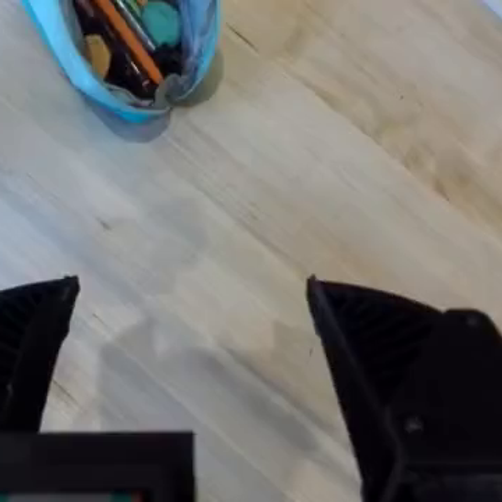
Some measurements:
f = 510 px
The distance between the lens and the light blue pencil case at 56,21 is 39.6 centimetres.
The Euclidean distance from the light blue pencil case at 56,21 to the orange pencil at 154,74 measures 8.5 centimetres.
